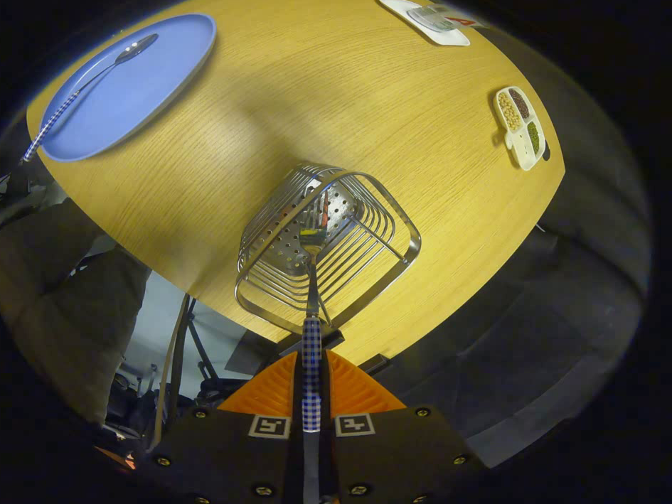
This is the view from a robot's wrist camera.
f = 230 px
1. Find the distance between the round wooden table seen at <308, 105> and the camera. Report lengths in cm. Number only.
16.5
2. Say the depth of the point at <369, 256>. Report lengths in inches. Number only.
10.2
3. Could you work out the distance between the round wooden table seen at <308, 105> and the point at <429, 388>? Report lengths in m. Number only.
0.686
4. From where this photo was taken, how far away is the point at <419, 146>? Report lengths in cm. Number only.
21.5
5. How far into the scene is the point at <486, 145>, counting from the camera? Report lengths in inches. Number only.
9.2
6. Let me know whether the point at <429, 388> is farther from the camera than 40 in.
No.
